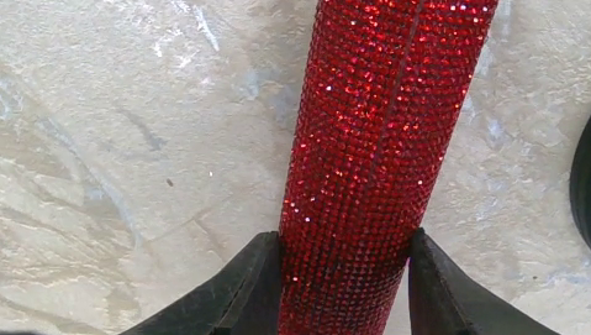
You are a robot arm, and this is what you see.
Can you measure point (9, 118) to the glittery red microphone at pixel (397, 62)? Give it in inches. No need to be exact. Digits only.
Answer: 5
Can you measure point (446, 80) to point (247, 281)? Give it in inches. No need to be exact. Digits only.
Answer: 2
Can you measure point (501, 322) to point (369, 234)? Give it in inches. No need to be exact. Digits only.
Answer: 2
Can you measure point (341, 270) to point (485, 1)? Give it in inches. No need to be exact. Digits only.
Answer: 3
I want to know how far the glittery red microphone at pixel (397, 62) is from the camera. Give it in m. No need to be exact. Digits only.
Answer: 0.11
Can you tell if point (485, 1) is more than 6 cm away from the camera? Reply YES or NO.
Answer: YES.
